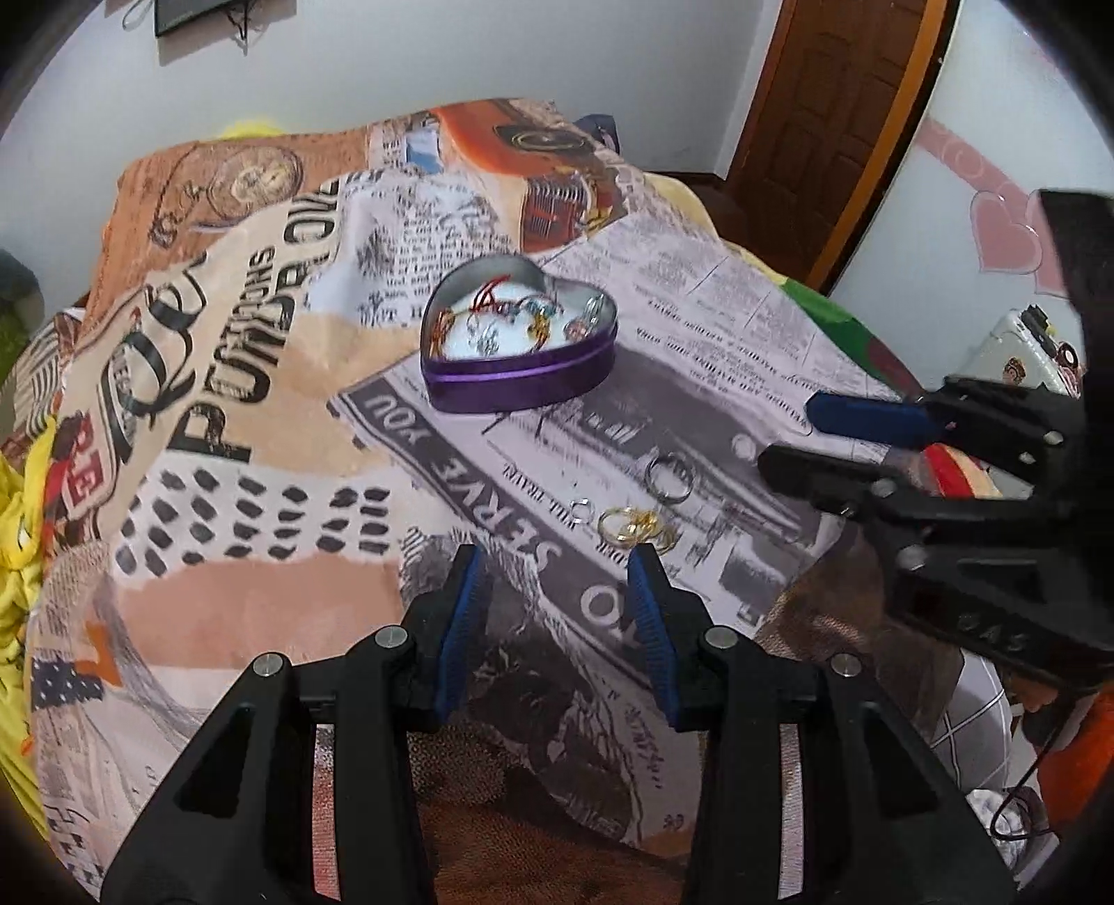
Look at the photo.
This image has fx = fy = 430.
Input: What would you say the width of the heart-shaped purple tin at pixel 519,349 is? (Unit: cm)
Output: about 9.9 cm
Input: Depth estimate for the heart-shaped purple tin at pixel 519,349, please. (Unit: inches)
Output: about 8.0 in
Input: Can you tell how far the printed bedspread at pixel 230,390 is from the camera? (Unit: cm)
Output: about 15.1 cm
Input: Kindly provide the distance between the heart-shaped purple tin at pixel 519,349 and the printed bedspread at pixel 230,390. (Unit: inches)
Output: about 5.6 in
